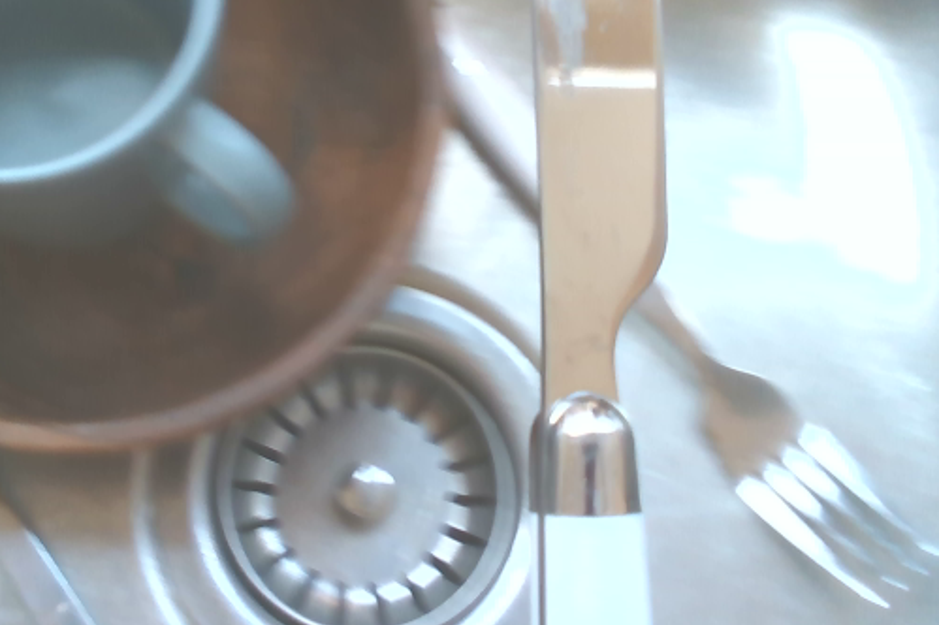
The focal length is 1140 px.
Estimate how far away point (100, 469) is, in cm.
29.4
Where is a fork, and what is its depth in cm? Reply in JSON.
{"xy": [795, 475], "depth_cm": 30.3}
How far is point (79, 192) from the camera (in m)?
0.25
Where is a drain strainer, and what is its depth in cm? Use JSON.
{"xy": [367, 494], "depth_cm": 29.5}
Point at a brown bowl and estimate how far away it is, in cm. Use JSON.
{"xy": [162, 334], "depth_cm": 30.1}
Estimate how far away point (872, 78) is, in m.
0.33
